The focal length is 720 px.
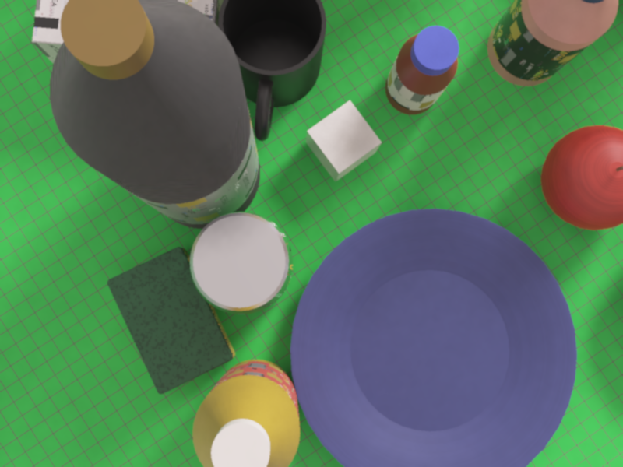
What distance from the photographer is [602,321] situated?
1.855ft

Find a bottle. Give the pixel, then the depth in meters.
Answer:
(156, 106), 0.292 meters

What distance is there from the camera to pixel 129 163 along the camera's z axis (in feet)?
1.041

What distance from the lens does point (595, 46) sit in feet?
1.916

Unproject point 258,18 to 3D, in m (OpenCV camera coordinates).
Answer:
(-0.041, -0.168, 0.565)

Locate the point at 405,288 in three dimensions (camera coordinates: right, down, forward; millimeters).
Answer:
(72, 42, 558)

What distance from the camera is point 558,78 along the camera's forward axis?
22.87 inches

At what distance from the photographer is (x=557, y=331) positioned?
0.546m

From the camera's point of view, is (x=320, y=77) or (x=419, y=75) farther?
(x=320, y=77)

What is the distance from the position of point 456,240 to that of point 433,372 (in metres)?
0.103

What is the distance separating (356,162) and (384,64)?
9.4cm

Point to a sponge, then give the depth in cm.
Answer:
[170,320], 52.7 cm

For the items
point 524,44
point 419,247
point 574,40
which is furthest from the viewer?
point 419,247

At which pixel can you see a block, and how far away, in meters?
[343,141], 0.531 meters

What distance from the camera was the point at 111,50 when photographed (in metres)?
0.254

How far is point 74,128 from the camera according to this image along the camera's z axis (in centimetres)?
31.5

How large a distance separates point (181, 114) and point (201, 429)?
19.6 centimetres

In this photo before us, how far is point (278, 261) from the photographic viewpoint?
442mm

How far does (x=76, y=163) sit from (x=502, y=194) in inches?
13.14
